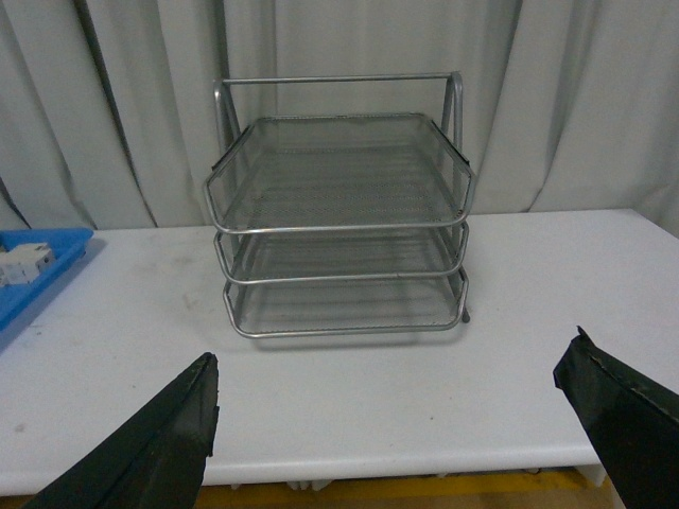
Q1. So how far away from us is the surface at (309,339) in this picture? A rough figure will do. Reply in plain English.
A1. It's 50 cm away.

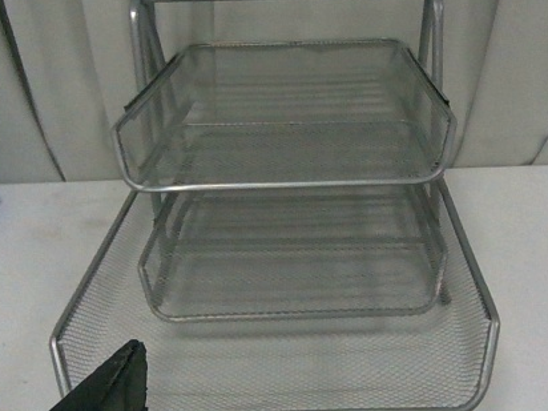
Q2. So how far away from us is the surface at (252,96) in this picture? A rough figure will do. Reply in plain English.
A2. It's 70 cm away.

